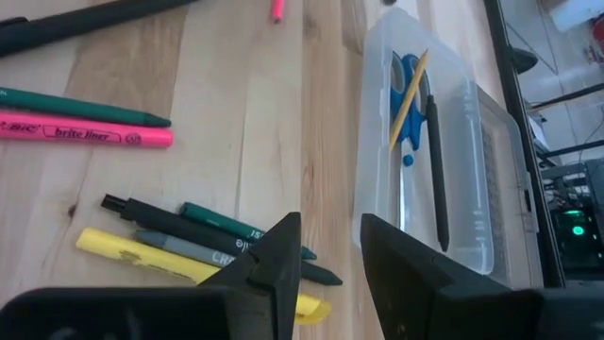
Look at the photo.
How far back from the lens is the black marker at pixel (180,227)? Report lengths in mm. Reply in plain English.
Maybe 148 mm.
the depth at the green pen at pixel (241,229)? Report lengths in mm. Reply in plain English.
Close to 166 mm.
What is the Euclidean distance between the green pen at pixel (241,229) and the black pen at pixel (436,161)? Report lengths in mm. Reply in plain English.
Looks like 197 mm.
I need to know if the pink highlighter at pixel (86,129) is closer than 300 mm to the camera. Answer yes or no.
Yes
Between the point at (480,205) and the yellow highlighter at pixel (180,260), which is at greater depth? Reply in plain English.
Probably the point at (480,205).
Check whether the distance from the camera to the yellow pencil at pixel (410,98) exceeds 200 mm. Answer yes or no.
Yes
